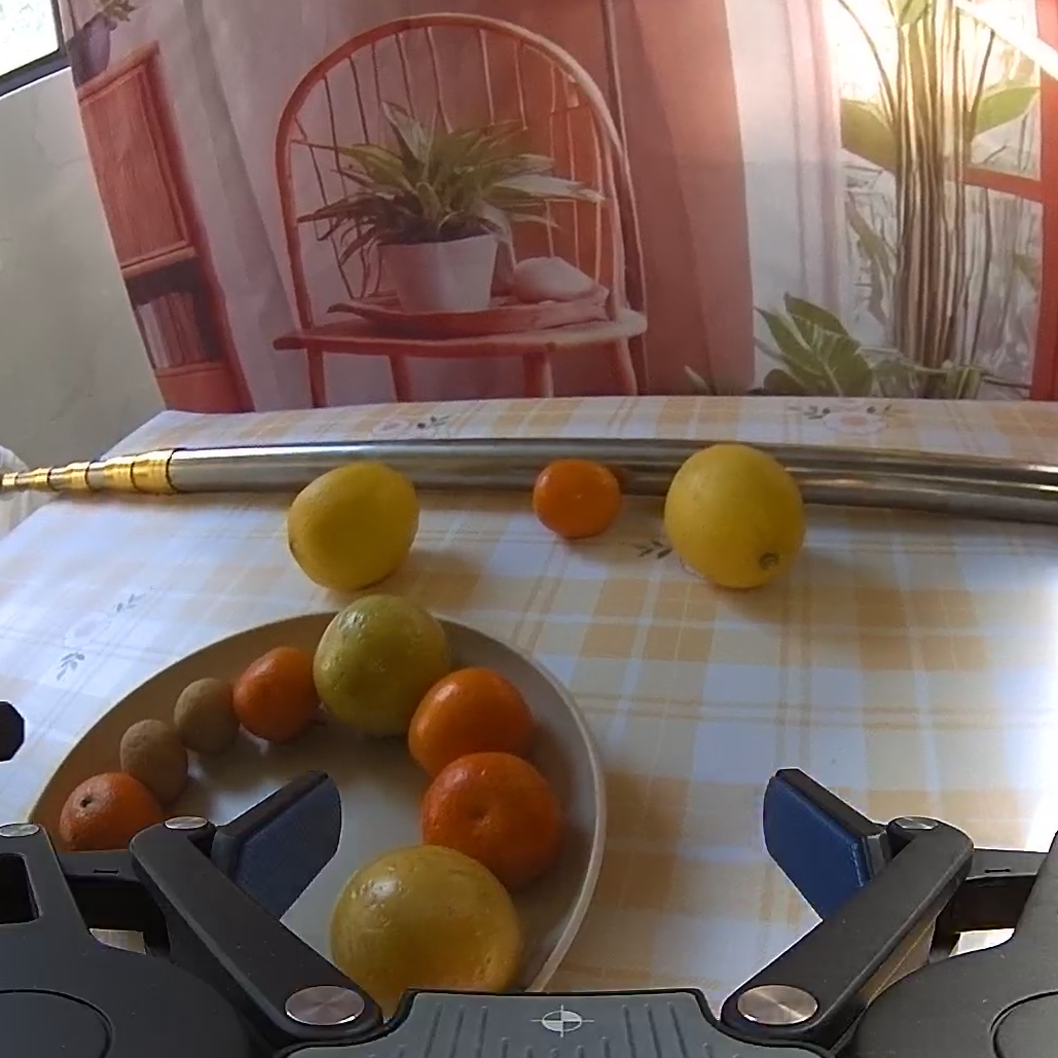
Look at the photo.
[INFO] the yellow-green fruit at 351,524 real width: 6.1 cm
[INFO] d(the beige plate at 379,783, the big lemon at 733,515): 15.7 cm
[INFO] the big lemon at 733,515 span across: 5.7 cm
[INFO] deeper of the yellow-green fruit at 351,524 and the big lemon at 733,515: the yellow-green fruit
